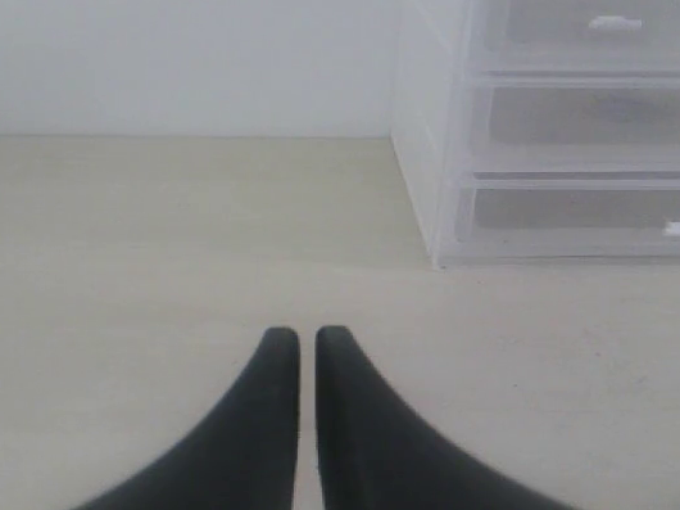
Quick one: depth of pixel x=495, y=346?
Approximately 41.2 cm.

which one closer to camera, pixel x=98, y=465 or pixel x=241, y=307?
Pixel x=98, y=465.

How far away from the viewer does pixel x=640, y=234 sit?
Approximately 48.5 cm.

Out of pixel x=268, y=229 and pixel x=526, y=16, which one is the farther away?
Pixel x=268, y=229.

